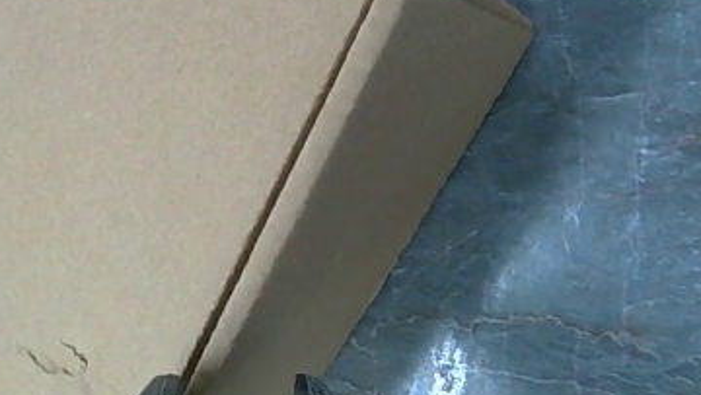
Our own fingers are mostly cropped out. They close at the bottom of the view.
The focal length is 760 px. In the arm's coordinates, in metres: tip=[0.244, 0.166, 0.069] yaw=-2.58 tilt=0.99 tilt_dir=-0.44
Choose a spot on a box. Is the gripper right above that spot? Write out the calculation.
Box: at (90, 111)
Spot straight below the gripper: (380, 351)
Gap right in the picture ~ -0.035 m
Gap up in the picture ~ 0.056 m
Picture right, in the arm's axes = (cos(yaw), sin(yaw)) = (cos(-2.58), sin(-2.58)) = (-0.846, -0.533)
Picture up, in the arm's axes = (-sin(yaw), cos(yaw)) = (0.533, -0.846)
Move = gap right * picture right + gap up * picture up = -0.035 * (-0.846, -0.533) + 0.056 * (0.533, -0.846) = (0.059, -0.029) m
New position = tip + move = (0.244, 0.166) + (0.059, -0.029) = (0.303, 0.137) m
Distance to move = sqrt(0.059**2 + (-0.029)**2) = 0.066 m
Lined up (within 0.02 m)? 0.066 >= 0.02, so no
